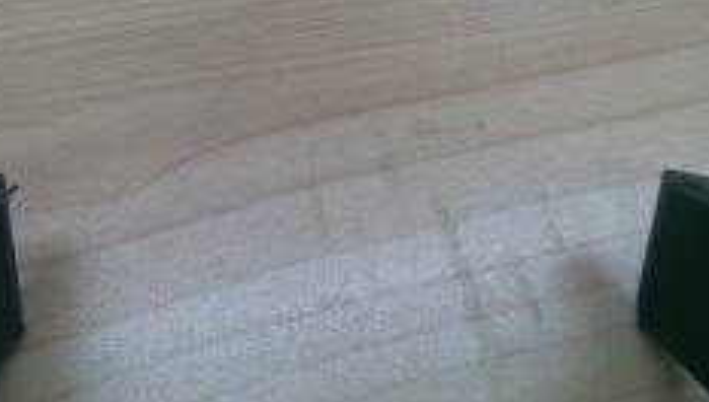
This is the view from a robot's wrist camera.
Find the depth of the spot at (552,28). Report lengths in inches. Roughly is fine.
5 inches or so.
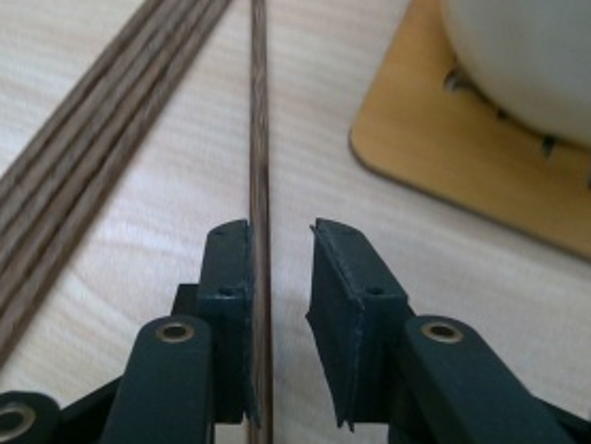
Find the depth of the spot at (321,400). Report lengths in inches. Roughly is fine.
5 inches or so.
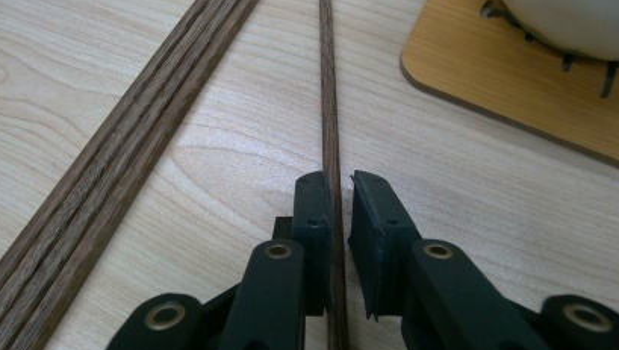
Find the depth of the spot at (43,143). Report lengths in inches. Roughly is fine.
5 inches or so.
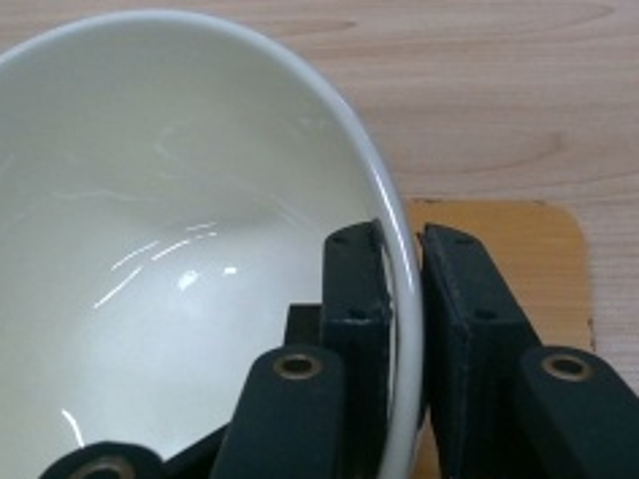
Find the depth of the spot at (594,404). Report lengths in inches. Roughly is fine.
2 inches or so.
